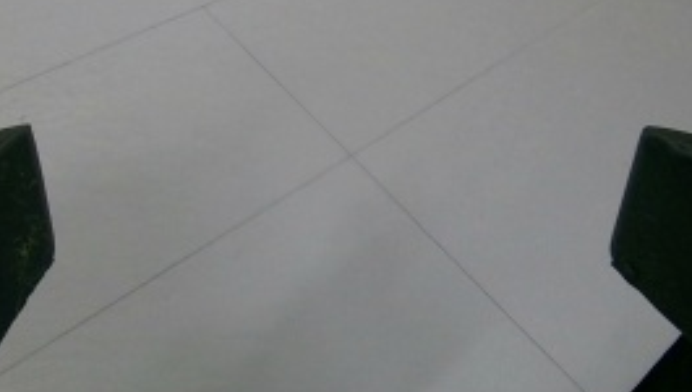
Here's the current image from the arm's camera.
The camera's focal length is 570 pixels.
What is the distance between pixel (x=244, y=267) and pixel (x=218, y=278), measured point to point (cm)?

0.8 centimetres

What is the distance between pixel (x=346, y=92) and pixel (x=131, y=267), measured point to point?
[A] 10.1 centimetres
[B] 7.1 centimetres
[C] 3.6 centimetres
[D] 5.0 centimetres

[A] 10.1 centimetres

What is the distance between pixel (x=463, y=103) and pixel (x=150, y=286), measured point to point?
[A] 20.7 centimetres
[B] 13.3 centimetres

[B] 13.3 centimetres

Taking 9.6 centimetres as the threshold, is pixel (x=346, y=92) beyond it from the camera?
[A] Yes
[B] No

[A] Yes

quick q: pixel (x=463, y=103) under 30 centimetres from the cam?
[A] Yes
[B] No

[A] Yes

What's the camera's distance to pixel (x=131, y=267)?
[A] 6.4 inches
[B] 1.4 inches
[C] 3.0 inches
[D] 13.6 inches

[A] 6.4 inches

